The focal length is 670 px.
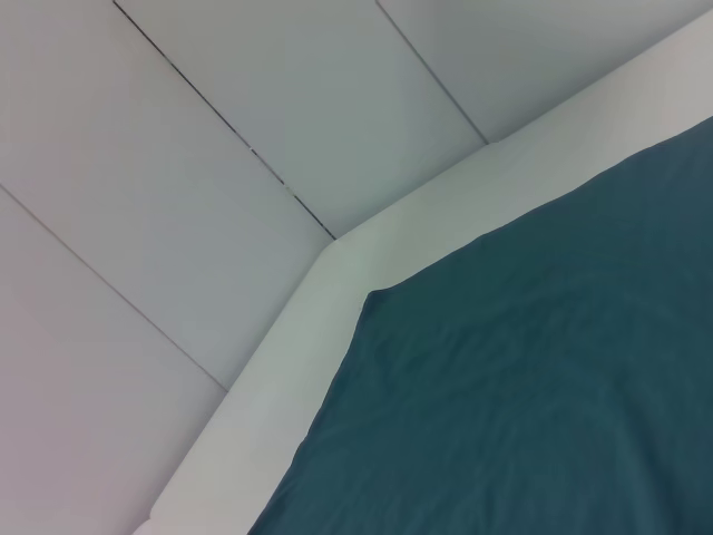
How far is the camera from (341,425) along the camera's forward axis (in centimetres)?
64.6

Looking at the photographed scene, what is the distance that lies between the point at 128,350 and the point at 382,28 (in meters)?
0.570

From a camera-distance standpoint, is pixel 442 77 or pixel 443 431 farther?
pixel 442 77

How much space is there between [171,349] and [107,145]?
0.321m

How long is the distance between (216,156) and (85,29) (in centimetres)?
27.1

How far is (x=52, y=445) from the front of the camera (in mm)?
841

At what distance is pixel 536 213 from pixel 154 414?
0.590 meters

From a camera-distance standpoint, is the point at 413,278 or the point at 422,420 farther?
the point at 413,278

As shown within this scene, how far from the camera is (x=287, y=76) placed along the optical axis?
1.063m

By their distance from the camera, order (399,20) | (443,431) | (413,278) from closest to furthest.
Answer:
1. (443,431)
2. (413,278)
3. (399,20)

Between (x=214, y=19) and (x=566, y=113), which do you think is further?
(x=214, y=19)

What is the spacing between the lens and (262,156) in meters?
1.207

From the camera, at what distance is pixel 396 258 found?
91.9 centimetres

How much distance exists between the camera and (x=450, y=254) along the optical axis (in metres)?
0.771

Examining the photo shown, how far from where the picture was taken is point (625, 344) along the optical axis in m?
0.439

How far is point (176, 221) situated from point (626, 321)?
0.776 m

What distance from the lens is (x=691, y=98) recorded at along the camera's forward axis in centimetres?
64.1

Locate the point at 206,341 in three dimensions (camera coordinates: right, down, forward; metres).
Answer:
(-0.239, 0.108, 1.035)

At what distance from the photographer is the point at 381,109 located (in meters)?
1.033

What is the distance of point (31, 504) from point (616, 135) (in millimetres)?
780

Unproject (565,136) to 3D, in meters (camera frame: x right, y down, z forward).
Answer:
(0.240, -0.159, 0.804)

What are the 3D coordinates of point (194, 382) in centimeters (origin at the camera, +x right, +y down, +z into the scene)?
(-24.9, 16.5, 100.0)

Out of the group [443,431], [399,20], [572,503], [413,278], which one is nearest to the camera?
[572,503]
